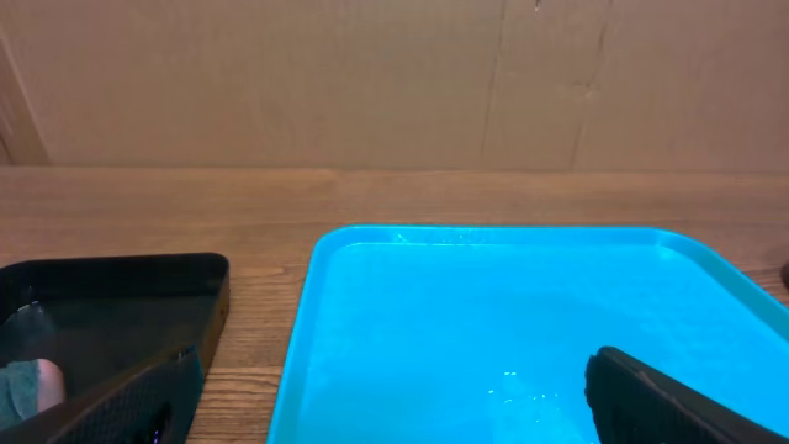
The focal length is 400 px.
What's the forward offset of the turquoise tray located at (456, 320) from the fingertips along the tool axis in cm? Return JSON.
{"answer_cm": 19.4}

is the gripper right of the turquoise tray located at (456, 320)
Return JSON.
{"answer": false}

